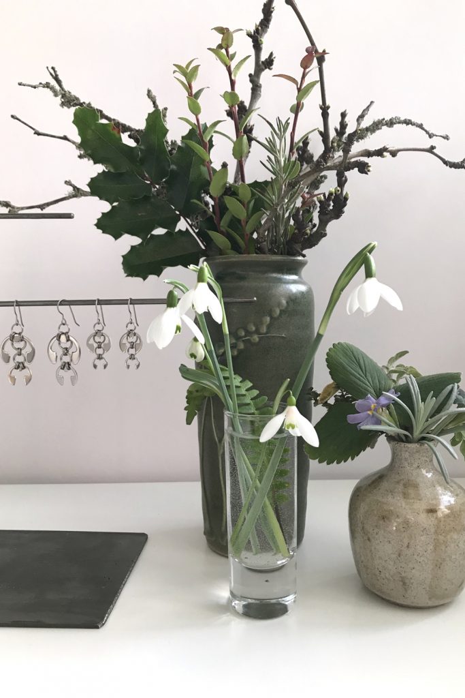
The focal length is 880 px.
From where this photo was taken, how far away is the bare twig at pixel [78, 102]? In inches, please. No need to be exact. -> 19 in
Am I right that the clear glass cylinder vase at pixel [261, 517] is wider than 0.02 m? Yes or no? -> yes
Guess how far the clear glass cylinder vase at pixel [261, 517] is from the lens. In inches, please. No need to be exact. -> 17 in
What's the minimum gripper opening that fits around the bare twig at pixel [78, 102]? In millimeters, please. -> 6 mm
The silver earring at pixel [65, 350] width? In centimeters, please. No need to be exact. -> 2 cm
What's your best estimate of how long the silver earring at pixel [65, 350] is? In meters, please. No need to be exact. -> 0.05 m
